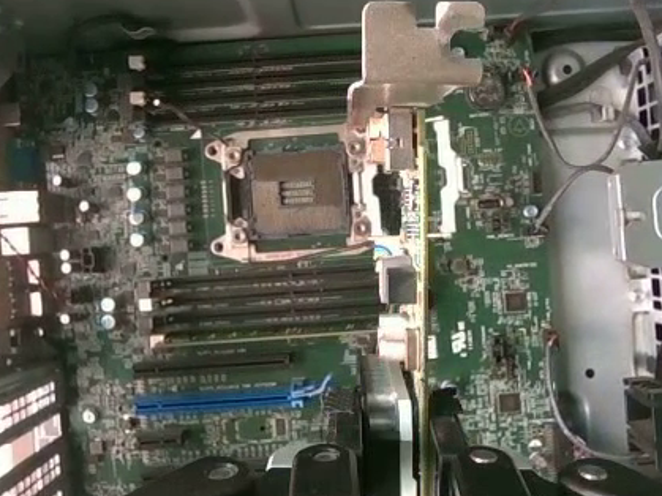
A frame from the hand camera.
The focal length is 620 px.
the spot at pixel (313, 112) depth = 14.2 in
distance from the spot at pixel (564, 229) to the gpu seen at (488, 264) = 2.2 in
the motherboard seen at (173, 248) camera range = 14.2 in
